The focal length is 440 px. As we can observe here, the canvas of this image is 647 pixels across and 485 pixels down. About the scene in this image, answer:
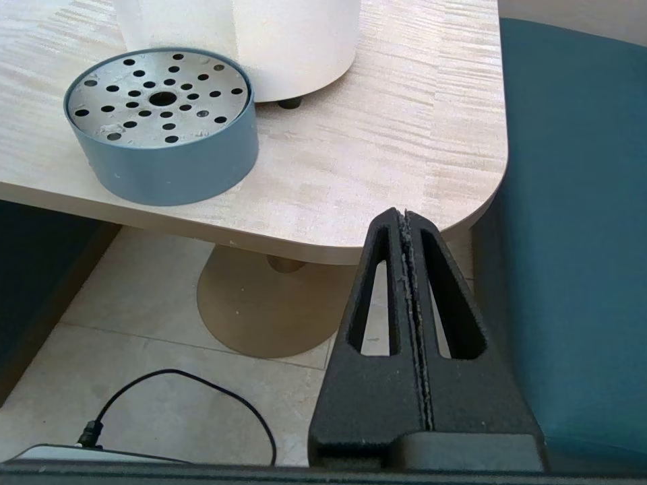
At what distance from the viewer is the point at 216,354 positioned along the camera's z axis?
995mm

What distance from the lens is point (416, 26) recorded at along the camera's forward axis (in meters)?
0.49

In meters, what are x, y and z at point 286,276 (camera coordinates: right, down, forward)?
(-0.089, 0.087, 1.113)

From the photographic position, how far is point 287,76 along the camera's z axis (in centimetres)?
35.3

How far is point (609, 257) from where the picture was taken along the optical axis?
66.1cm

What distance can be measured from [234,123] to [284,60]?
86 mm

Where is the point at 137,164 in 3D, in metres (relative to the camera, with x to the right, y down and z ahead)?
(-0.115, -0.048, 0.281)

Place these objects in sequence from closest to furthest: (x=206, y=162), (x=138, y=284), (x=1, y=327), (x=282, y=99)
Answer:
1. (x=206, y=162)
2. (x=282, y=99)
3. (x=1, y=327)
4. (x=138, y=284)

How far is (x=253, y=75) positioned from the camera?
13.63 inches

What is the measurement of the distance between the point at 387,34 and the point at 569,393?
0.50 m

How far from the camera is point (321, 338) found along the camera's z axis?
3.332 feet

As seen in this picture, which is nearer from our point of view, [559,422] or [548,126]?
[559,422]

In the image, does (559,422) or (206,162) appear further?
(559,422)

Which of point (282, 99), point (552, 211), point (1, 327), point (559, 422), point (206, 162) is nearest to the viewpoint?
point (206, 162)

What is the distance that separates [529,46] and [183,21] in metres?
1.05

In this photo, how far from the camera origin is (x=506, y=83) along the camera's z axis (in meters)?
0.96

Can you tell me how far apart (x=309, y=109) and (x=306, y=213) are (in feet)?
0.40

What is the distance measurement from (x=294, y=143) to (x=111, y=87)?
0.13 metres

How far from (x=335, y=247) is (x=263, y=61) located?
0.523 ft

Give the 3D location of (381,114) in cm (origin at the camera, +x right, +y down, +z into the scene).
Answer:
(5.3, -11.4, 38.5)

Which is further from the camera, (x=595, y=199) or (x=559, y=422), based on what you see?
(x=595, y=199)

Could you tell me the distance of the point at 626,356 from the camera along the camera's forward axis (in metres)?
0.56

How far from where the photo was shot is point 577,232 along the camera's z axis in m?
0.69
